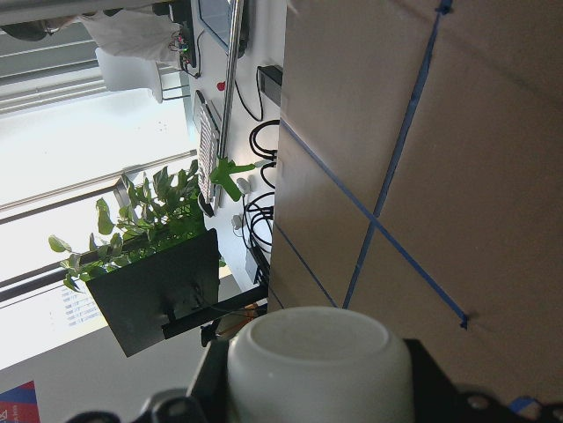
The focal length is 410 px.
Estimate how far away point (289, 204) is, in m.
0.723
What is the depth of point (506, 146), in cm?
32.3
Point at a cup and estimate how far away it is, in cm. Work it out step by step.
Position in the image: (327, 365)
Endpoints: (227, 364), (410, 364)
Size in pixels = 410 - 227 = 183 px
Actual size ≈ 5.5 cm
Distance = focal length × actual size / size in pixels = 410 × 5.5 / 183 = 12.3 cm
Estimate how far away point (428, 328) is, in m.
0.490
